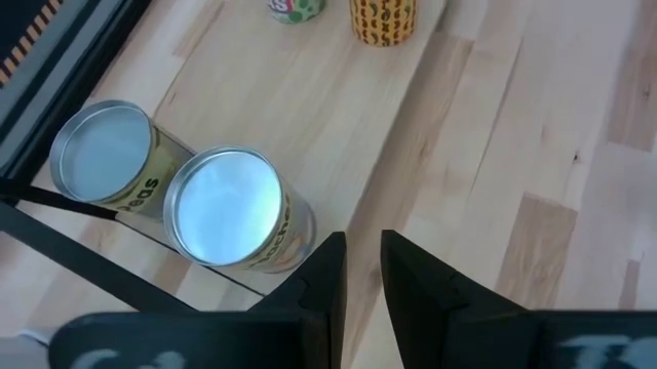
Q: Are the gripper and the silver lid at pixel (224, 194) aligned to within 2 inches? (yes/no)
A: No.
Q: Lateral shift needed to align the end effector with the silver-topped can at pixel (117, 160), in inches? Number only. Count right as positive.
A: -5.5
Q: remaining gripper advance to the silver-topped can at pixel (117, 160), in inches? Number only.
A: 3.8
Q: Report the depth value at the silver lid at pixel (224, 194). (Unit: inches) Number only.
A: 7.3
